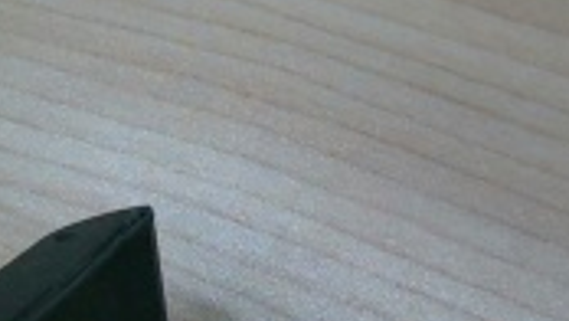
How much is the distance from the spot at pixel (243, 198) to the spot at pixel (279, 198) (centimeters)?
0.6
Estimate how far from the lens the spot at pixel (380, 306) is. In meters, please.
0.101
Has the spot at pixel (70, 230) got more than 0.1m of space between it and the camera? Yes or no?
no
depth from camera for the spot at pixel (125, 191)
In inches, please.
4.6
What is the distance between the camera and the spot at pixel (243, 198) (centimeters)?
11.3
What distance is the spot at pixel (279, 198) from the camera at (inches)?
4.4
